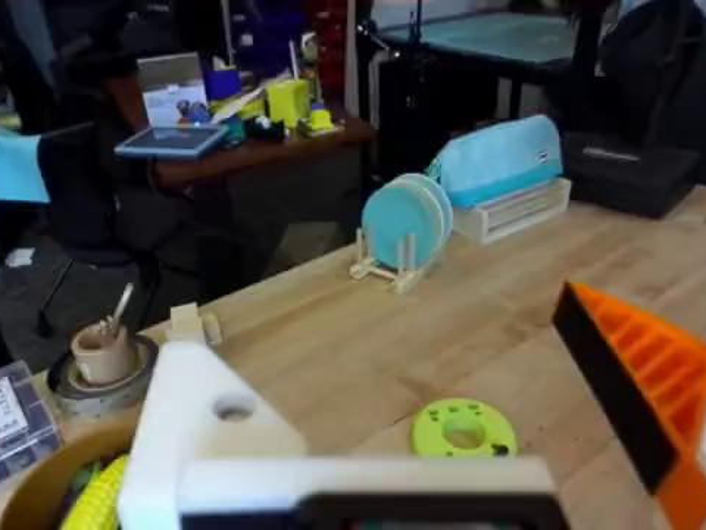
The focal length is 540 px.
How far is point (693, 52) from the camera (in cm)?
144.7
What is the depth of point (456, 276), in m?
0.73
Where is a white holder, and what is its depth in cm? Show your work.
Pixel: (512, 212)
Edges: (508, 194), (519, 230)
Apparent size = √((519 − 508)² + (230 − 194)²) = 38 px
Actual size ≈ 5.9 cm
Depth = focal length × actual size ÷ apparent size = 540 × 5.9 ÷ 38 = 83.8 cm
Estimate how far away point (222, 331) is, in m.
0.68
